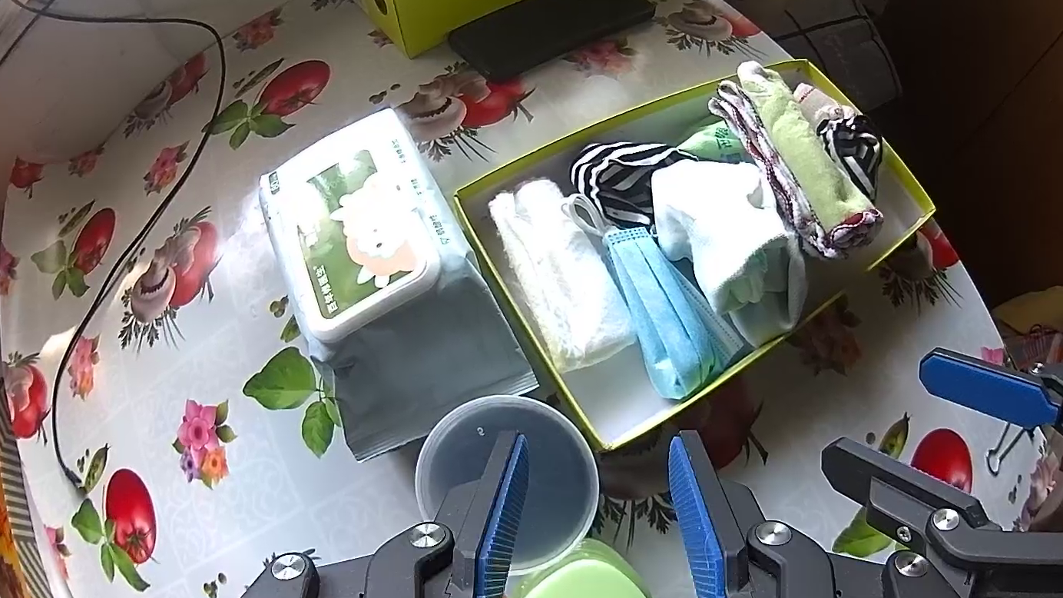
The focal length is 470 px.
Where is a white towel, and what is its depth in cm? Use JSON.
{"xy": [551, 263], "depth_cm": 23.2}
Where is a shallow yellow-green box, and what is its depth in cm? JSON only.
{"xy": [916, 200], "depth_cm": 27.5}
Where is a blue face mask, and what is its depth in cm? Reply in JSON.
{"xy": [663, 300], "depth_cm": 22.0}
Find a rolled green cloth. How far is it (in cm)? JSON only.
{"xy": [809, 162], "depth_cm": 20.2}
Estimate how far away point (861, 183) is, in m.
0.24
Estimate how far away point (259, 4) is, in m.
0.30
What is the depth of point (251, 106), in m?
0.29
